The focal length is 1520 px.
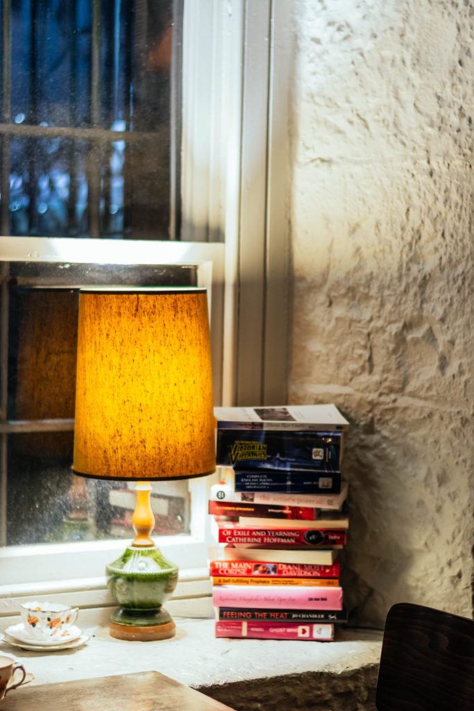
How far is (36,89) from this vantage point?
11.6 ft

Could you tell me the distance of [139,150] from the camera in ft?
12.2

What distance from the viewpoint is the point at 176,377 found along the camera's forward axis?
314 cm

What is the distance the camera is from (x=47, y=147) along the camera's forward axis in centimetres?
356

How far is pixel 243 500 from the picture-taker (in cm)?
351

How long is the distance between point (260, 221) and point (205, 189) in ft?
0.53

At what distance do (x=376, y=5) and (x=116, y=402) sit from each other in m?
1.20

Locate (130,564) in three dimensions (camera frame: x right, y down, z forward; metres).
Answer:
(-0.24, 0.47, 3.42)

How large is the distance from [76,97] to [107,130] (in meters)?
0.11

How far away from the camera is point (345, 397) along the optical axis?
3.75 metres

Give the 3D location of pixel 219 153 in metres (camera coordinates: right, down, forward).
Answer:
(-0.04, -0.51, 3.83)

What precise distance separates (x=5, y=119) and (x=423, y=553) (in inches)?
54.8

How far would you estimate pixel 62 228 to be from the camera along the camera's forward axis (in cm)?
360

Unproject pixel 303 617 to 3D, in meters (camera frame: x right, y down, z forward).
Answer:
(0.15, 0.60, 3.47)

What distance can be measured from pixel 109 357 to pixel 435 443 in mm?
848

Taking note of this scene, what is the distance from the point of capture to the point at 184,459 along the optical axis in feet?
10.4

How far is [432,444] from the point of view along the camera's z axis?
352 centimetres

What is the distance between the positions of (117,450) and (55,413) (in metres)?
0.55
